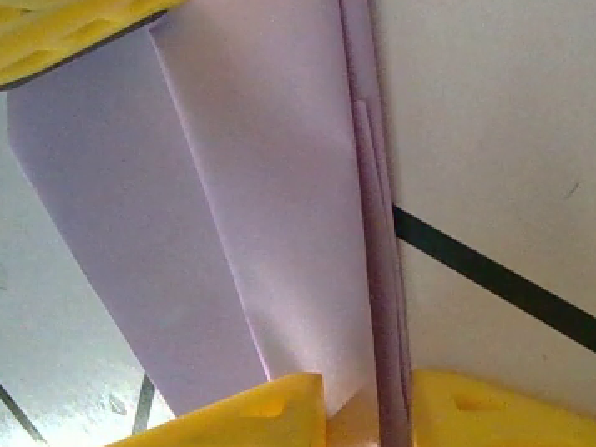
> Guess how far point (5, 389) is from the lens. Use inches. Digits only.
7.2
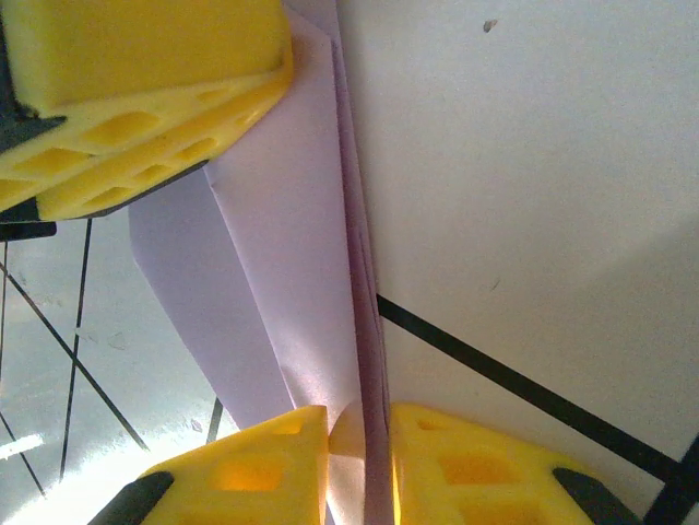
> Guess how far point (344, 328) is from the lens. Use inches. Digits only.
3.7
